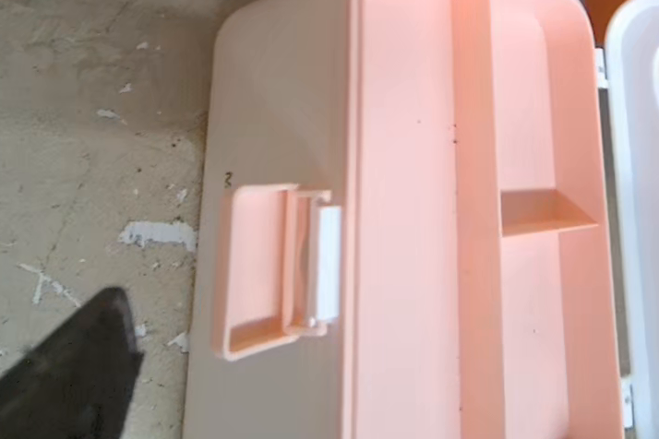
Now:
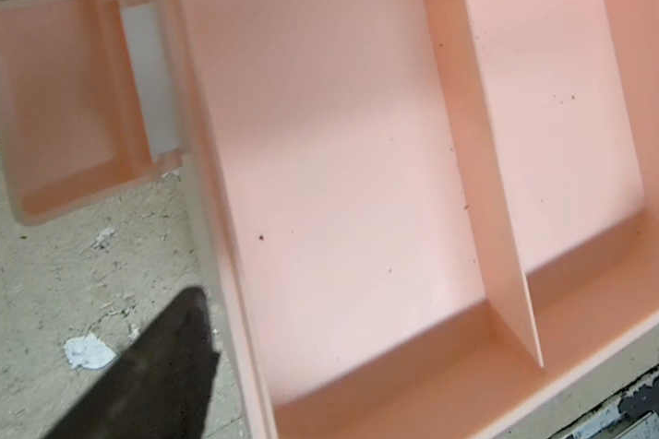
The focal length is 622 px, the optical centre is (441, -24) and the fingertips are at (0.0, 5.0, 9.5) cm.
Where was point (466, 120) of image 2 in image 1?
[478, 335]
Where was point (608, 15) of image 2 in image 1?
[561, 272]
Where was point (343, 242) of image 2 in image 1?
[381, 421]
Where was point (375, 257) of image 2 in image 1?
out of view
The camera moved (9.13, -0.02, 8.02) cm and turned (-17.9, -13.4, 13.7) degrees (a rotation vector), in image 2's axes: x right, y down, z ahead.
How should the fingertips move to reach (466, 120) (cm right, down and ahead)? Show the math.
Same point in image 1: (478, 335)
Lens distortion: small
Corrected for the turn = (478, 335) rotated by (17.9, 13.4, -13.7) degrees = (674, 88)
Disparity in x = 674 - 466 = 208 px
Pixels from centre = 674 - 441 = 233 px
Depth = (focal length * move right - pixels from centre * move ahead) / disparity = (622 * 9.13 - 233 * 8.02) / 208 = (5678.86 - 1868.66) / 208 = 3810.2 / 208 = 18.3 cm
Right of the camera: about 0.8 cm
Down from the camera: about 4.0 cm
From the fingertips = (right, down, depth) - fingertips = (0.8, 4.0, 18.3) - (0.0, 5.0, 9.5) = (0.8, -1.0, 8.8) cm
If I closed now, would that point be between the fingertips? no
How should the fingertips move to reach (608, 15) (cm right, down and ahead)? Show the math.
Same point in image 1: (561, 272)
Lens distortion: small
Corrected for the turn = (561, 272) rotated by (17.9, 13.4, -13.7) degrees = (749, 21)
Disparity in x = 749 - 608 = 141 px
Pixels from centre = 749 - 441 = 308 px
Depth = (focal length * move right - pixels from centre * move ahead) / disparity = (622 * 9.13 - 308 * 8.02) / 141 = (5678.86 - 2470.16) / 141 = 3208.7 / 141 = 22.8 cm
Right of the camera = (x - centre x) * depth / focal length = (608 - 441) * 22.8 / 622 = 6.1 cm
Down from the camera = (y - centre y) * depth / focal length = (15 - (-24)) * 22.8 / 622 = 1.4 cm
From the fingertips = (right, down, depth) - fingertips = (6.1, 1.4, 22.8) - (0.0, 5.0, 9.5) = (6.1, -3.6, 13.3) cm
If I closed now, would that point be between the fingertips? no
